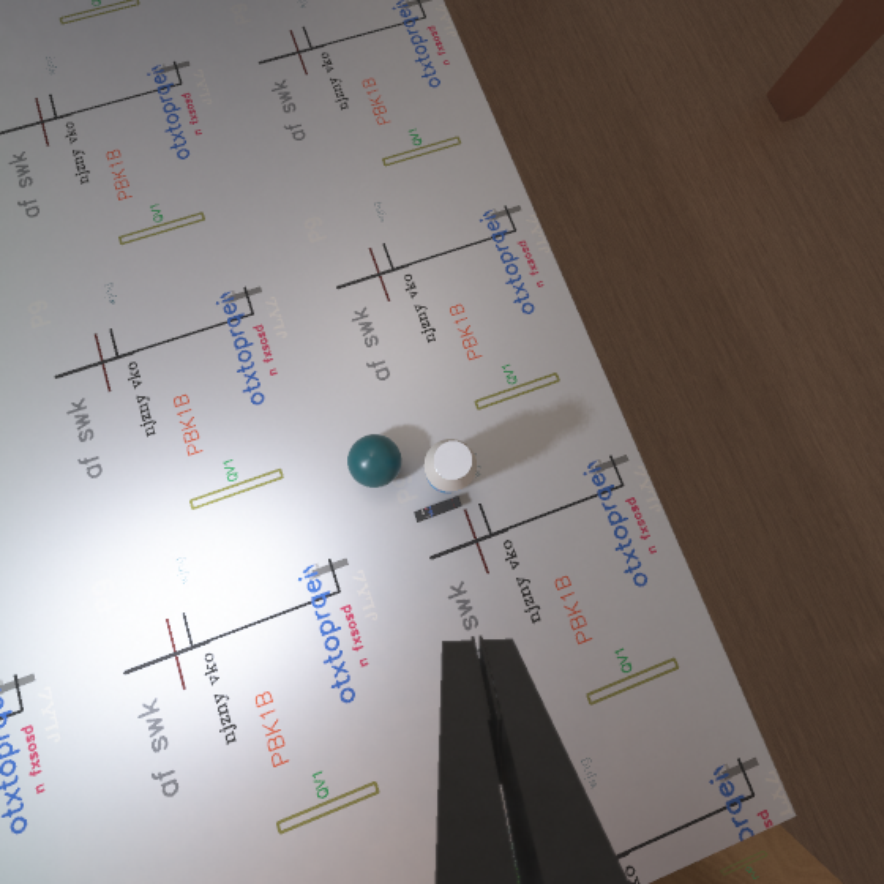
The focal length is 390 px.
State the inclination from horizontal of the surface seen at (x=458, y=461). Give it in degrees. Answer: 0
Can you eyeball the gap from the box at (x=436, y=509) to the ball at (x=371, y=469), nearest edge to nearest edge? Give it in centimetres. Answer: 4.1
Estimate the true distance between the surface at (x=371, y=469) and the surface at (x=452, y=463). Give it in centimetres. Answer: 11.4
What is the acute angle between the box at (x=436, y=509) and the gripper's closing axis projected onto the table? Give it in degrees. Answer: 18
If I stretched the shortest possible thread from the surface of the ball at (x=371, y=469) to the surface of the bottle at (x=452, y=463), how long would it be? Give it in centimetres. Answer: 2.6
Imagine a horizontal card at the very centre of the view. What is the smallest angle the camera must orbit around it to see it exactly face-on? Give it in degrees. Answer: 9
